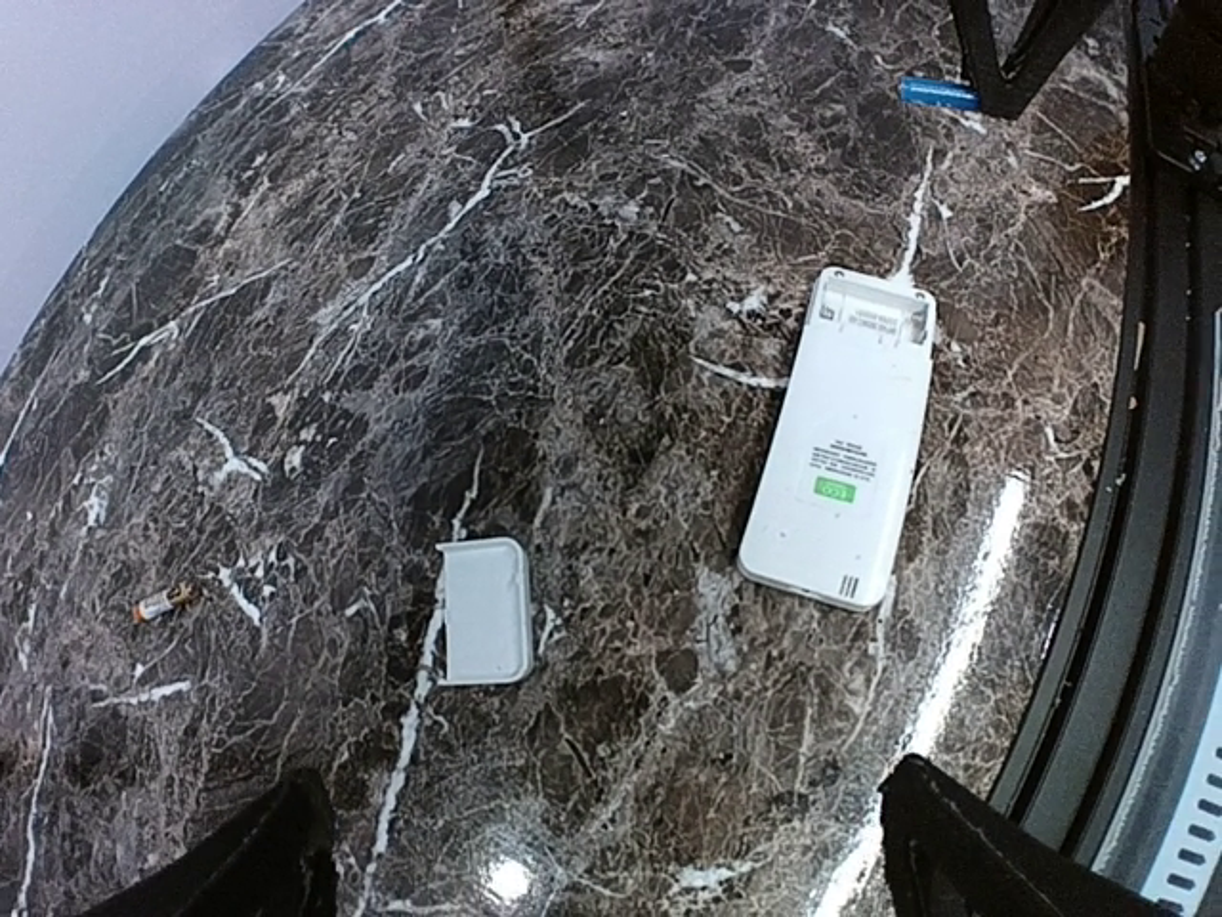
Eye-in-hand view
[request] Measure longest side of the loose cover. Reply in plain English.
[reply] The physical length of the loose cover comes to roughly 5.6 centimetres.
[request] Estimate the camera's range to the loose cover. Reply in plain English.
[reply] Measured from the camera, the loose cover is 24.5 centimetres away.
